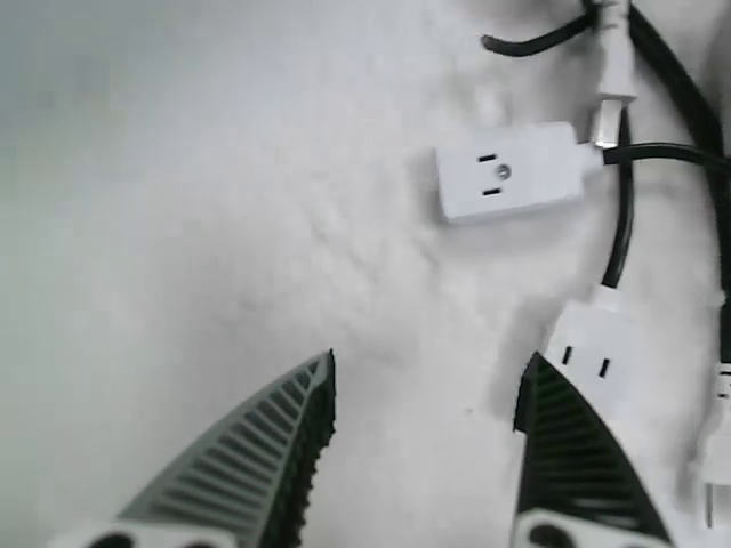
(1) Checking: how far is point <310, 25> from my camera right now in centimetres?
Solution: roughly 23.6 centimeters
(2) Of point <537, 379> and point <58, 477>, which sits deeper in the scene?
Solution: point <58, 477>
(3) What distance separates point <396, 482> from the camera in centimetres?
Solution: roughly 21.7 centimeters
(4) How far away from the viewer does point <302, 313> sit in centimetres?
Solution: roughly 23.7 centimeters
